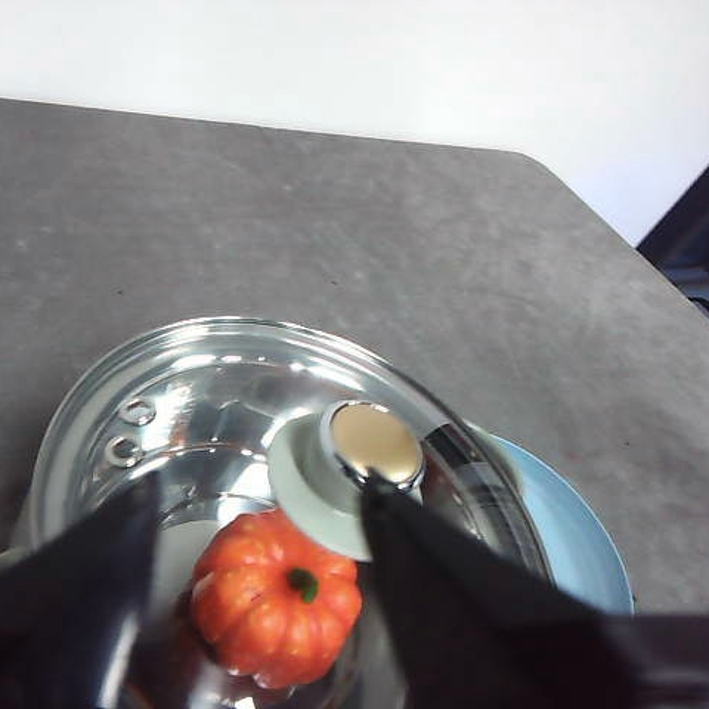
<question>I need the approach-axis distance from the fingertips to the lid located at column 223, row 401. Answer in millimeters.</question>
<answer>216 mm.</answer>
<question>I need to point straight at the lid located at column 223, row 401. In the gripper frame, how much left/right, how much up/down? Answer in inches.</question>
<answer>Left by 0.8 in / down by 3.1 in.</answer>
